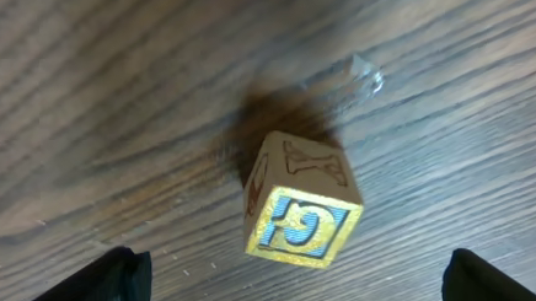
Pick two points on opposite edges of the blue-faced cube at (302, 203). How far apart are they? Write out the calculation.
Actual size ≈ 4.1 cm
Edge pixels: (286, 262), (319, 143)
Size in the image = √((319 − 286)² + (262 − 143)²) = 123 px
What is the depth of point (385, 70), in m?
0.129
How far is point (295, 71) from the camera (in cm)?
12.8
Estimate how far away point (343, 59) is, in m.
0.127
